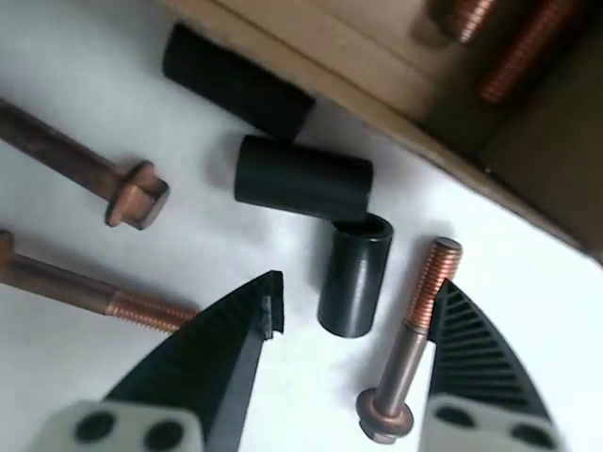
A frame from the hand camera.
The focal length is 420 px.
[request] Given 2.4 in, is pixel 55,252 nearer the camera than that? (Y/N)
[reply] N
[request] Is pixel 207,143 less than 10 in away from where the picture was taken? (Y/N)
[reply] Y
[request] Checking: how far is pixel 343,285 from my camera right now, in inches? A rough figure will do. Tell me briefly.
[reply] Maybe 5 in.
[request] If I'm looking through this camera, how far away is pixel 545,57, in inches? A rough figure will do. Tell me briefly.
[reply] Maybe 4 in.
[request] For this image, determine the depth of pixel 98,224. In inches, please. A rough figure will do. Tell me briefly.
[reply] Estimated at 5 in.
[request] Measure pixel 98,224 to pixel 545,57, straight line. In inches, please. A rough figure will do. Tell me briefly.
[reply] Close to 5 in.
[request] What distance separates pixel 55,252 from pixel 343,285, in inches? A rough figure will do. Tell me briefly.
[reply] It comes to 4 in.
